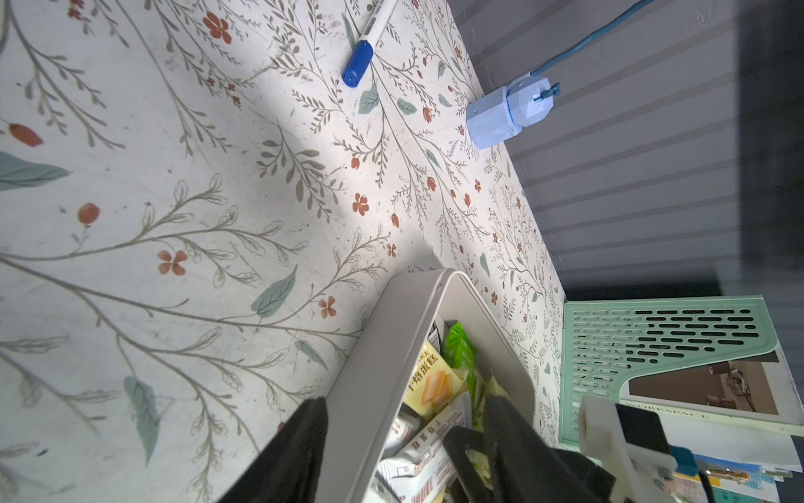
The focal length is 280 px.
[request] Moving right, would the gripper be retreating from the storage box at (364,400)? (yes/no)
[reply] Yes
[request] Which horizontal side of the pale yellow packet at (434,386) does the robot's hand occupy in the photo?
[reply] Left
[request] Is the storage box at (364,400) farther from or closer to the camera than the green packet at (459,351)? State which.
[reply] Closer
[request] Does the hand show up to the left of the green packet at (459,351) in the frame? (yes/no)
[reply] Yes
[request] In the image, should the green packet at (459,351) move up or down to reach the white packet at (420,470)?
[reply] Down
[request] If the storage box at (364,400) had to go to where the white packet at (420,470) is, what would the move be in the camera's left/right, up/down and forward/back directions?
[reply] Right: 3.4 cm, down: 5.6 cm, forward: 2.4 cm
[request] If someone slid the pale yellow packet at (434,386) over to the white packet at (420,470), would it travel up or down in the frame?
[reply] Down
